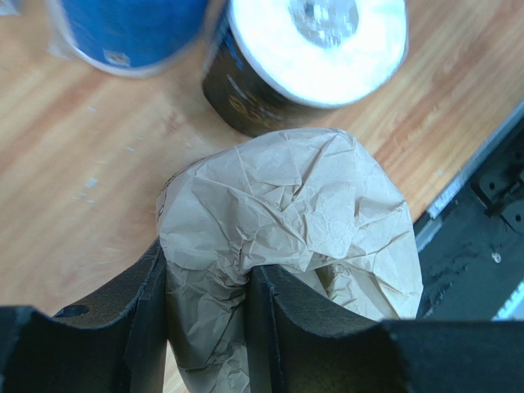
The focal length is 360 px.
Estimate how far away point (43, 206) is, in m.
0.26
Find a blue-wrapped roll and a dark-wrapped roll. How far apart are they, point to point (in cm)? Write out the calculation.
Blue-wrapped roll: at (127, 33), depth ≈ 19.6 cm
Dark-wrapped roll: at (303, 61), depth ≈ 18.3 cm
Difference in the image plane ≈ 9.7 cm
Depth difference = 19.6 - 18.3 = 1.3 cm
Distance = √(difference in the image plane² + depth difference²) = √(9.7² + 1.3²) = 9.8 cm
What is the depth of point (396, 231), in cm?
13.3
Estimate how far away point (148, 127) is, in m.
0.27
